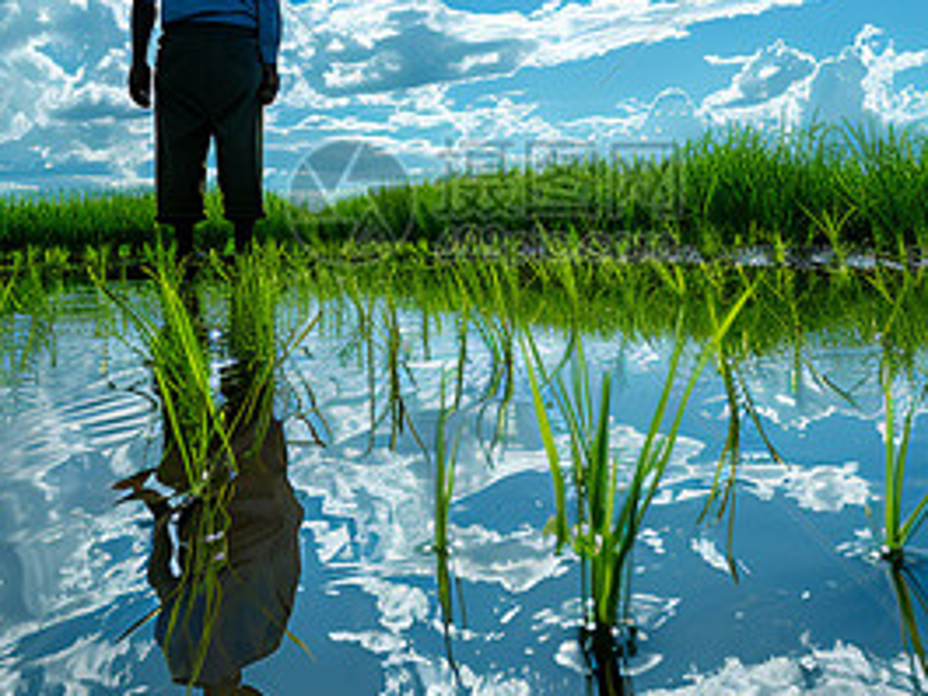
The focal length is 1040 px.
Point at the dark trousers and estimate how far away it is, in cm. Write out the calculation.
Location: (204, 120)
Edges: (201, 218), (208, 26)
Apparent size = √((208 - 201)² + (218 - 26)²) = 192 px
Physical size ≈ 77.9 cm
Depth = focal length × physical size / apparent size = 1040 × 77.9 / 192 = 422.0 cm
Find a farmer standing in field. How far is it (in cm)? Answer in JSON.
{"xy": [204, 36], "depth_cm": 412.1}
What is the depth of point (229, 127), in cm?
421.6
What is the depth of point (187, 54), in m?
4.123
